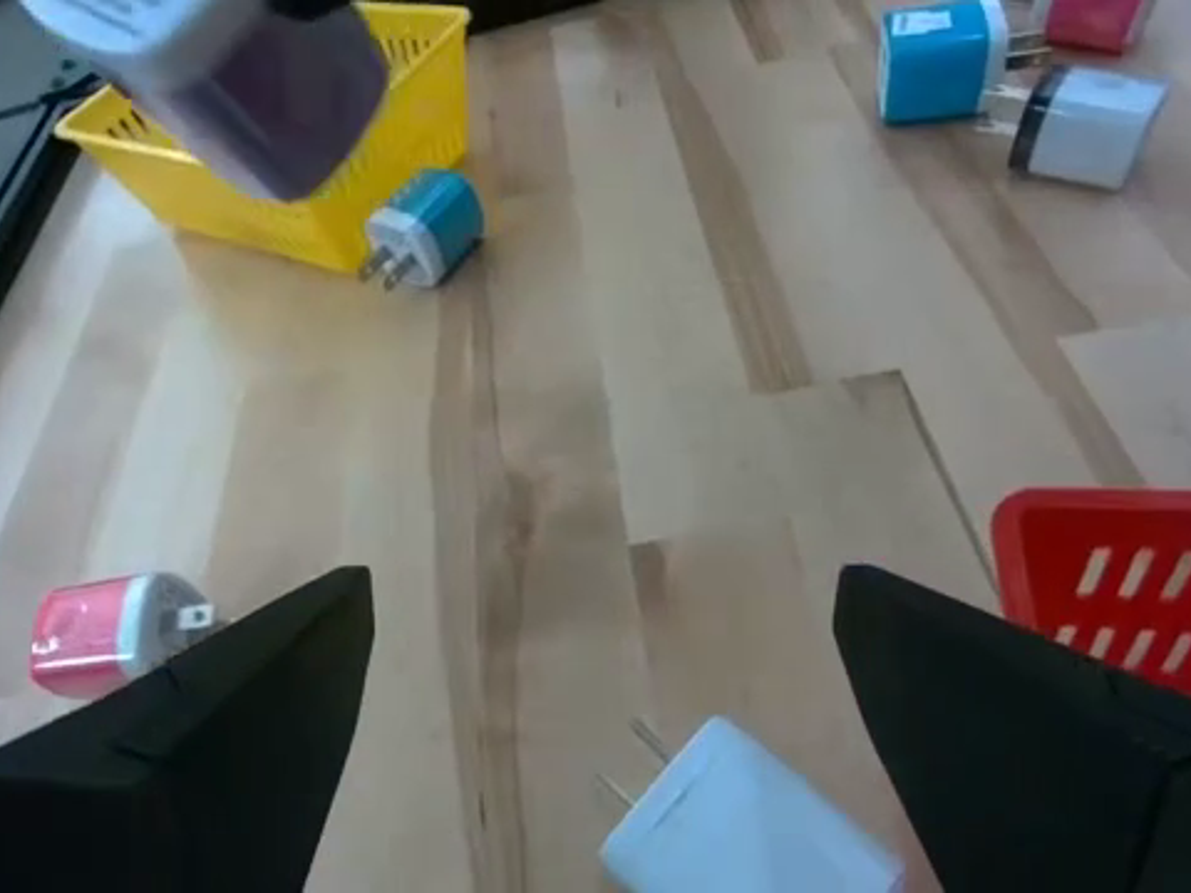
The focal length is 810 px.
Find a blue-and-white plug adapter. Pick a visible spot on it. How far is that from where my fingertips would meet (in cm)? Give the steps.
Where the fingertips would meet: at (610, 594), depth ≈ 11.0 cm
Blue-and-white plug adapter: at (425, 226), depth ≈ 28.7 cm
Ahead = object depth - fingertip depth = 28.7 - 11.0 = 17.7 cm
Right of the fingertips ≈ -5.0 cm
Down from the fingertips ≈ -10.0 cm
Straight-line distance = √(ahead² + right² + down²) = √(17.7² + (-5.0)² + (-10.0)²) = 20.9 cm
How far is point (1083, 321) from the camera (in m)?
0.230
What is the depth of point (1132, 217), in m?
0.247
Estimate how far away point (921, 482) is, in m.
0.211
